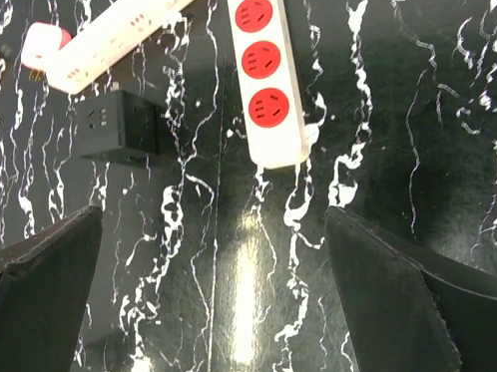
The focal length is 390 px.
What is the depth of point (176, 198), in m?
0.404
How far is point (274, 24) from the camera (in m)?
0.346
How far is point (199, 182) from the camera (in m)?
0.395
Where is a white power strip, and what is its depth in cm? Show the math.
Location: (270, 101)
Edges: (234, 47), (288, 38)
Span in the image = sqrt((288 - 234)^2 + (47 - 38)^2) = 55 px
True span: about 5.0 cm
Distance = focal length * true span / span in the image = 390 * 5.0 / 55 = 35.5 cm
